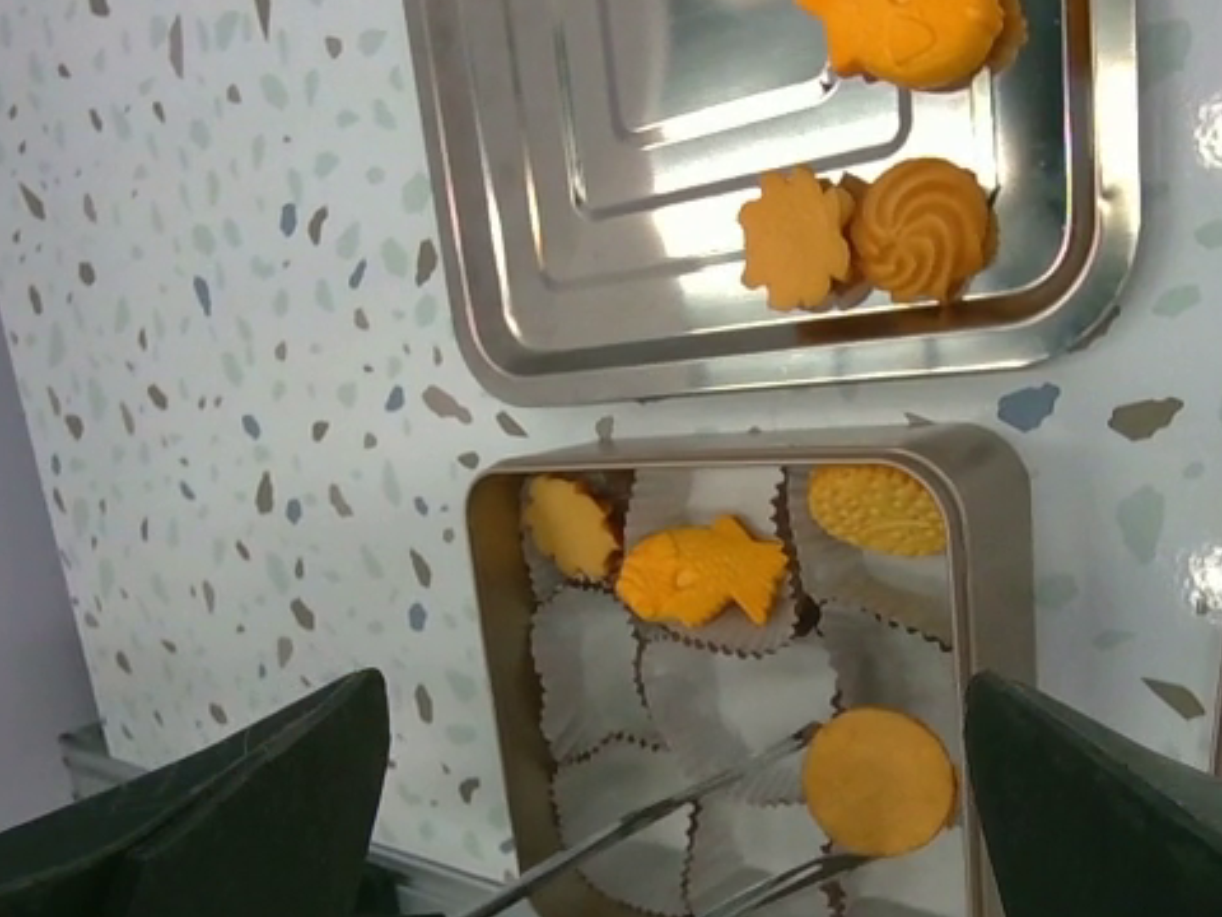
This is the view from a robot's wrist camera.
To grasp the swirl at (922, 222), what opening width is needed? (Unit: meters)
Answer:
0.039
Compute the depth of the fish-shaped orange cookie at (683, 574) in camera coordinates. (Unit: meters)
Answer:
0.347
